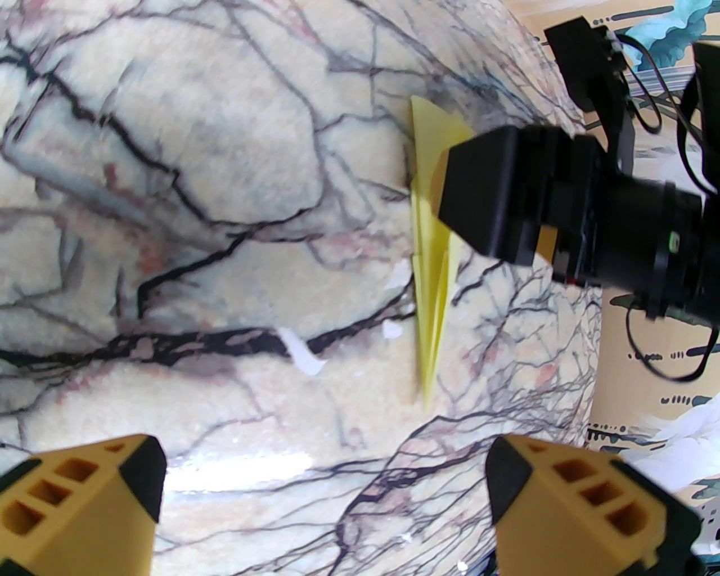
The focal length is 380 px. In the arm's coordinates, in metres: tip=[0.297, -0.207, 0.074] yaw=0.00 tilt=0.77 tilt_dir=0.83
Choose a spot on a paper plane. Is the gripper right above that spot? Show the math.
Paper plane: pixel (430, 293)
Where the gripper would land: (218, 397)
Offset right in the picture: about 0.130 m
Offset up in the picture: about 0.044 m
Picture right, in the arm's axes = (cos(yaw), sin(yaw)) = (cos(0.00), sin(0.00)) = (1.000, 0.000)
Picture up, in the arm's axes = (-sin(yaw), cos(yaw)) = (0.000, 1.000)
Move = offset right * picture right + offset up * picture up = 0.130 * (1.000, 0.000) + 0.044 * (0.000, 1.000) = (0.130, 0.044) m
Goal = tip + move = (0.297, -0.207) + (0.130, 0.044) = (0.427, -0.163) m
Distance to move = sqrt(0.130^2 + 0.044^2) = 0.137 m
Lined up (within 0.02 m)? 0.137 >= 0.02, so no
